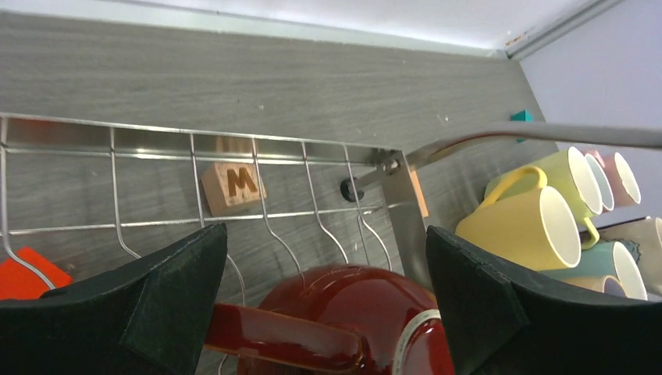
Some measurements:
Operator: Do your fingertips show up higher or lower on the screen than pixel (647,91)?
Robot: lower
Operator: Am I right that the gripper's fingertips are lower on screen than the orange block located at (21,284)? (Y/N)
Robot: N
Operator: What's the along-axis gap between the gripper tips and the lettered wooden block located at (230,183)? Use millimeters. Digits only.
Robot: 59
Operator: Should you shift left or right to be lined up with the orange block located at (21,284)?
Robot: left
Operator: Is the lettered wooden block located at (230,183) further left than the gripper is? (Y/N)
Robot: Y
